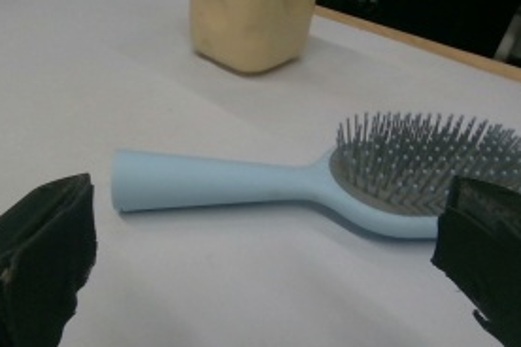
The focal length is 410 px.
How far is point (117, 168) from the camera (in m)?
0.19
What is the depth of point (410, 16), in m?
1.86
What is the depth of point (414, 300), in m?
0.18
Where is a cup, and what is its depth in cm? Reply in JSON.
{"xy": [255, 4], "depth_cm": 29.4}
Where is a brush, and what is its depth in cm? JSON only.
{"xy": [335, 178], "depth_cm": 20.6}
